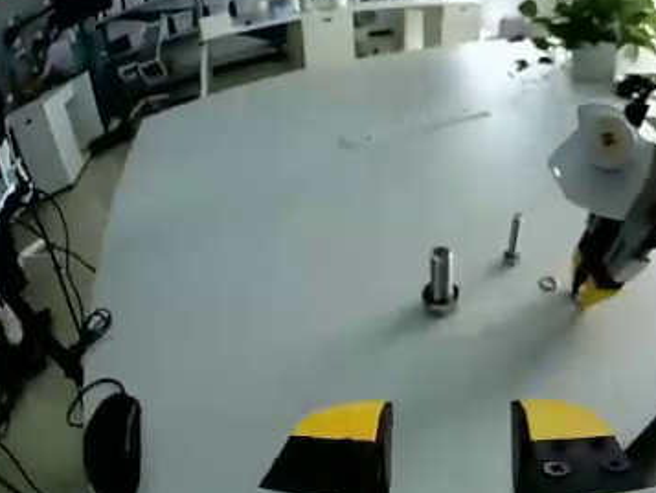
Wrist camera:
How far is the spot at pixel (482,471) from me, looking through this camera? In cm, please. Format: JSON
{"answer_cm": 22.7}
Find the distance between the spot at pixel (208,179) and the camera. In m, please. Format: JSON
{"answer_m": 0.634}
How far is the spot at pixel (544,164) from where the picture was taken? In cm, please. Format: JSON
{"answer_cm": 50.3}
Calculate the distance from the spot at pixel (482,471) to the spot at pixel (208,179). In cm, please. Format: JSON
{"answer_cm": 57.5}
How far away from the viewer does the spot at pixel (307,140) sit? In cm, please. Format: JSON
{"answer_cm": 68.0}
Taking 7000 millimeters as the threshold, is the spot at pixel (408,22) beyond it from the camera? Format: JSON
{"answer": false}
